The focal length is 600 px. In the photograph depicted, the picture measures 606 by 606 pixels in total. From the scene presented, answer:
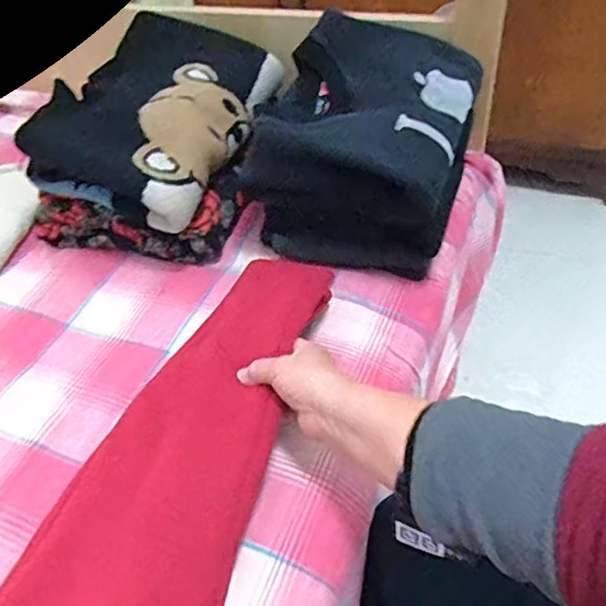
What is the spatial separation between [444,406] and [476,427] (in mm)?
31

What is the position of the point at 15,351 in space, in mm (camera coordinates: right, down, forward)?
(-323, 54, 663)

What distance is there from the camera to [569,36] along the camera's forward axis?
1325mm

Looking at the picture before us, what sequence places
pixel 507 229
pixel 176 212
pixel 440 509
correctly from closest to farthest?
pixel 440 509 < pixel 176 212 < pixel 507 229

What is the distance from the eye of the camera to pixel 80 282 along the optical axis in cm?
73.8

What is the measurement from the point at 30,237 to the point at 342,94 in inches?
17.76

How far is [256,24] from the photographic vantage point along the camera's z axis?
0.812 metres

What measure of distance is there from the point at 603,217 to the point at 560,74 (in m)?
0.399

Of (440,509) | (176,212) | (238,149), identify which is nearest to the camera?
(440,509)

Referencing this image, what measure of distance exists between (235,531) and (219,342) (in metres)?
0.187

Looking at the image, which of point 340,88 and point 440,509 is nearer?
point 440,509

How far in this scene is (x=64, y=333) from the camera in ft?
2.231

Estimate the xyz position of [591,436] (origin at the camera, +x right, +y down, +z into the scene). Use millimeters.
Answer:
(162, 75, 339)

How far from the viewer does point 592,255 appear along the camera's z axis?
1.579m

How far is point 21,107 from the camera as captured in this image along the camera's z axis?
1.030 metres

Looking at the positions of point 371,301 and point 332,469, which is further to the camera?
point 371,301

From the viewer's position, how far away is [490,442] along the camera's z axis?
0.379 m

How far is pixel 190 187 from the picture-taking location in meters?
0.672

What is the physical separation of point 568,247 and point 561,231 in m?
0.047

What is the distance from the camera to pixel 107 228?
0.754 meters

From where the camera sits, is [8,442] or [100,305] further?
[100,305]

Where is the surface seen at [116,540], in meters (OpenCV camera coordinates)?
(-0.143, 0.182, 0.450)
